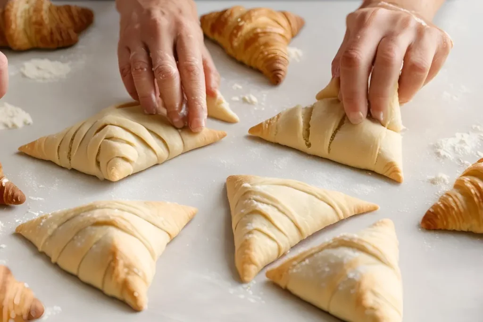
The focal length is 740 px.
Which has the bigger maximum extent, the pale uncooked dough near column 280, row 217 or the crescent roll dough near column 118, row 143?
That would be the crescent roll dough.
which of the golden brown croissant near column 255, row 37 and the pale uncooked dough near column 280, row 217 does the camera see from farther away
The golden brown croissant, by depth.
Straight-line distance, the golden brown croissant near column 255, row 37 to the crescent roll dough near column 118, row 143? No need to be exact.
It comes to 18cm.
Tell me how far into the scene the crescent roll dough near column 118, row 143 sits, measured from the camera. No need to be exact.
It's about 54cm away.
